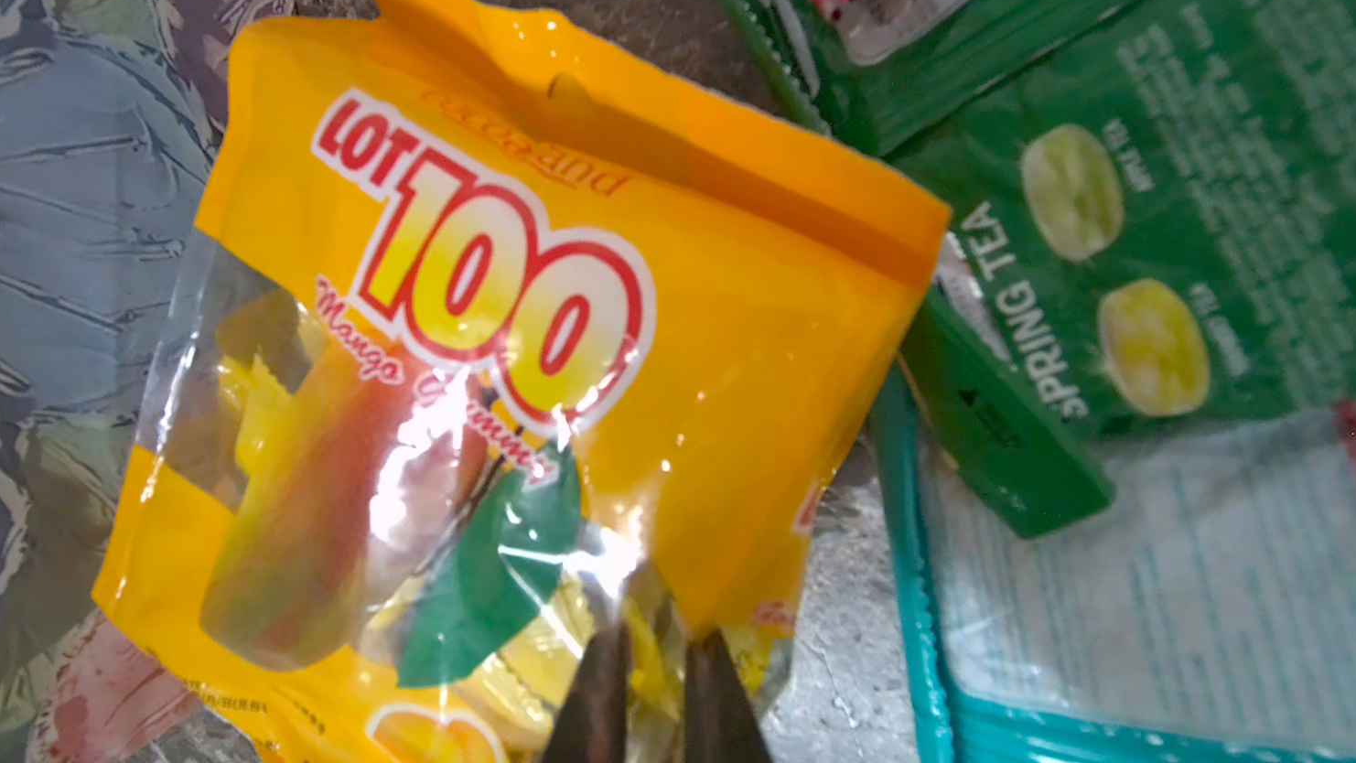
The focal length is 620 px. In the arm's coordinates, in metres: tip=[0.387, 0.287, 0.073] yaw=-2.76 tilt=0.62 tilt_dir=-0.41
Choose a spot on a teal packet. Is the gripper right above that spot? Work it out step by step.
Teal packet: at (1205, 622)
Where the gripper would land: (651, 662)
Offset right in the picture ≈ 0.074 m
Offset up in the picture ≈ 0.008 m
Picture right, in the arm's axes = (cos(yaw), sin(yaw)) = (cos(-2.76), sin(-2.76)) = (-0.928, -0.372)
Picture up, in the arm's axes = (-sin(yaw), cos(yaw)) = (0.372, -0.928)
Move = offset right × picture right + offset up × picture up = 0.074 × (-0.928, -0.372) + 0.008 × (0.372, -0.928) = (-0.066, -0.035) m
New position = tip + move = (0.387, 0.287) + (-0.066, -0.035) = (0.321, 0.252) m
Length of the move = √((-0.066)² + (-0.035)²) = 0.075 m
Lined up (within 0.02 m)? 0.075 ≥ 0.02, so no
